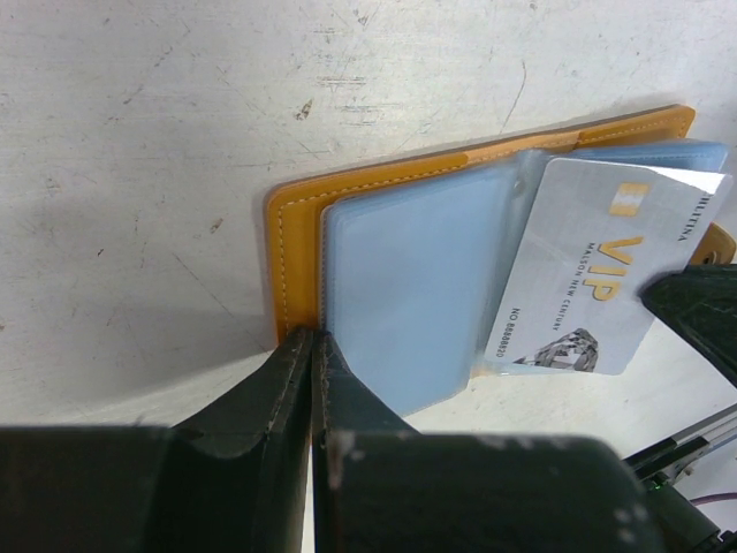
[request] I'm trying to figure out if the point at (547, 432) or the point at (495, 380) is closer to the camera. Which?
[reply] the point at (495, 380)
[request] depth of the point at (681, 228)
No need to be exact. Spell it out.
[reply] sixteen centimetres
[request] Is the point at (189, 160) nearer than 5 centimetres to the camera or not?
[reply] no
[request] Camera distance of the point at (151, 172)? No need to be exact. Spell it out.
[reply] ten centimetres
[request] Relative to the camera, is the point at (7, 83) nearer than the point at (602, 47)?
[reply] yes
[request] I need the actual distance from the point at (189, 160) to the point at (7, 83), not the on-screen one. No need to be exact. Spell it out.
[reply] four centimetres
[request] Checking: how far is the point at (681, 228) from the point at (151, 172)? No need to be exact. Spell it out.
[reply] sixteen centimetres
